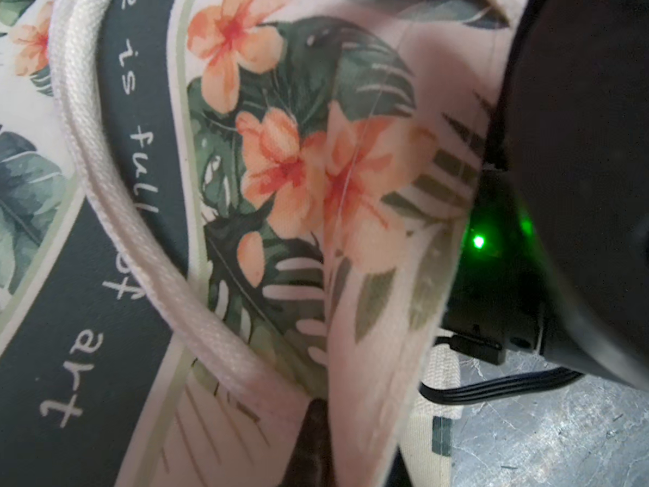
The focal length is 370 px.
Give an estimate of the distance between the spot at (x=226, y=73) and the spot at (x=345, y=464). (in millimetres) Leave out the unit. -> 108
Give an estimate of the distance between the spot at (x=250, y=182) and the spot at (x=283, y=186). (in millimetres) Leave out the unit. -> 13
Give an estimate of the distance between the spot at (x=389, y=468) and the spot at (x=138, y=17). (in millimetres) Leave out the unit. -> 157
